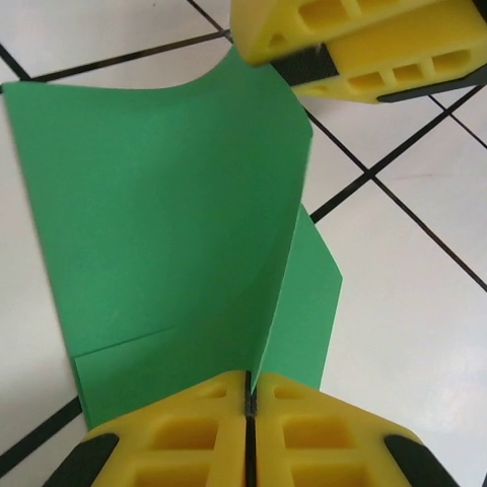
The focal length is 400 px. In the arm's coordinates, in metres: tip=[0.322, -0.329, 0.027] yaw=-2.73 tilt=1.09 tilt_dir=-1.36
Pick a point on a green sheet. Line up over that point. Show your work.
Green sheet: at (188, 259)
Going straight down, the gripper lands at: (227, 408)
Error right in the picture ≈ -0.016 m
Error up in the picture ≈ 0.042 m
Picture right, in the arm's axes = (cos(yaw), sin(yaw)) = (cos(-2.73), sin(-2.73)) = (-0.916, -0.400)
Picture up, in the arm's axes = (-sin(yaw), cos(yaw)) = (0.400, -0.916)
Move = error right × picture right + error up × picture up = -0.016 × (-0.916, -0.400) + 0.042 × (0.400, -0.916) = (0.031, -0.032) m
Target = tip + move = (0.322, -0.329) + (0.031, -0.032) = (0.353, -0.361) m
Distance to move = √(0.031² + (-0.032)²) = 0.045 m
Lined up already (within 0.02 m)? 0.045 ≥ 0.02, so no
